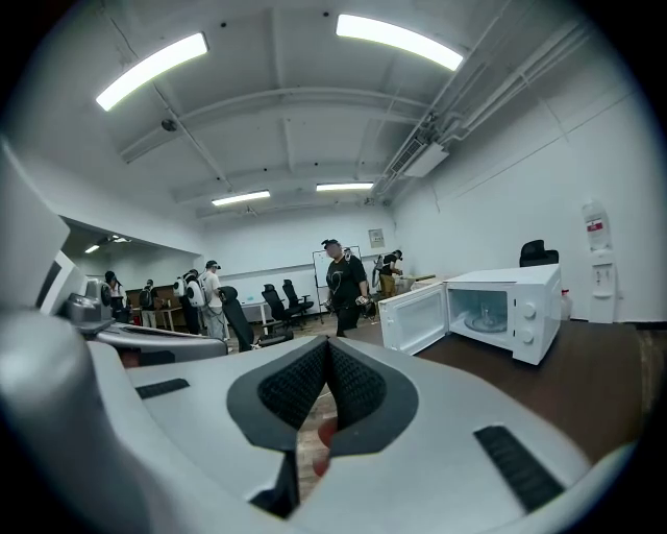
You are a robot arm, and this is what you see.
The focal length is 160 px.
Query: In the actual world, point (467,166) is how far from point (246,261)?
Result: 5.34m
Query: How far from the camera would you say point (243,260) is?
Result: 3.95m
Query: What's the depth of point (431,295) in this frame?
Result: 0.60m
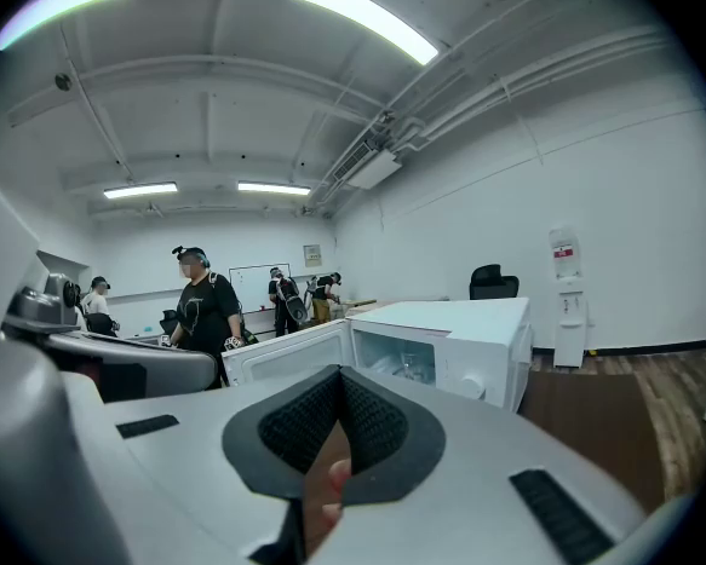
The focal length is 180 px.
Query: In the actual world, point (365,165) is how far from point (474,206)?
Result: 1.73m
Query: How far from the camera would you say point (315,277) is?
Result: 3.83m
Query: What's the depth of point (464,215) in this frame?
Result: 2.18m
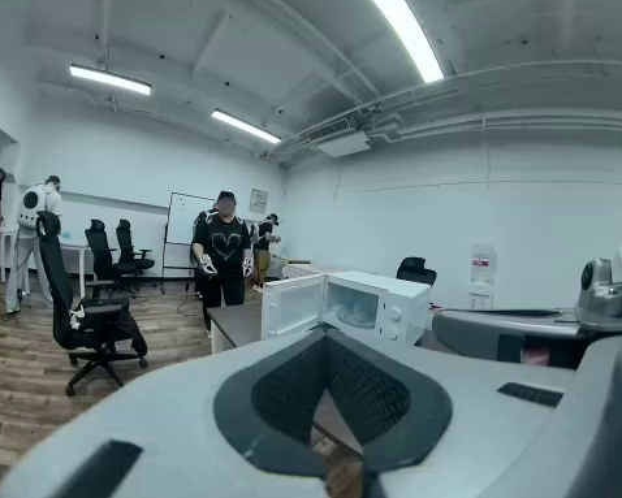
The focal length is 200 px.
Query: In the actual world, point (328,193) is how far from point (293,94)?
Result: 2.01m
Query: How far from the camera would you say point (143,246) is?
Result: 3.05m
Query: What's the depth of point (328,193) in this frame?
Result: 3.99m
